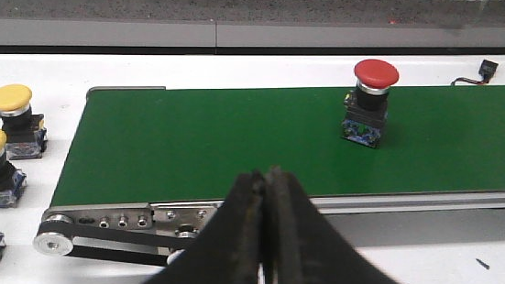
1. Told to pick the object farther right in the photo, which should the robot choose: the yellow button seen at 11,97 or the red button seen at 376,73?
The red button
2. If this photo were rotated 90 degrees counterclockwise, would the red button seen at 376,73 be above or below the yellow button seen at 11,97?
Above
